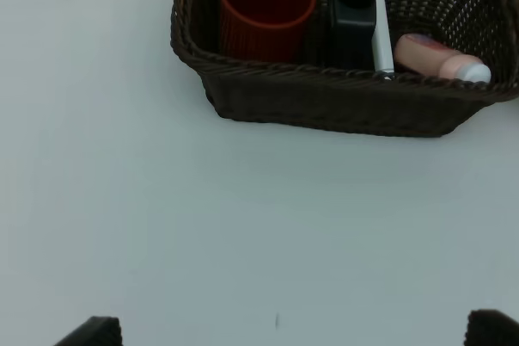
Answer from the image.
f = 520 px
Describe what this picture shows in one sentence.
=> A dark woven basket holding a red cylindrical container, a pinkish bottle with a white cap and other items sits on a pale surface, with dark gripper tips at the bottom corners.
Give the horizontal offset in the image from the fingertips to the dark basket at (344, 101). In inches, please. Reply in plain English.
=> Roughly 2.1 in to the right for the dark basket at (344, 101).
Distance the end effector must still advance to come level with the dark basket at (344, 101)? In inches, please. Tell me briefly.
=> I'd say 13.2 in.
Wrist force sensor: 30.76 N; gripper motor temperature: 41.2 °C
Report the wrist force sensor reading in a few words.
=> 30.76 N
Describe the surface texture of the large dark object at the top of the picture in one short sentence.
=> It has a woven, wicker-like texture with a braided rim.
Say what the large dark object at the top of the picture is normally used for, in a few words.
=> Holding and storing small items
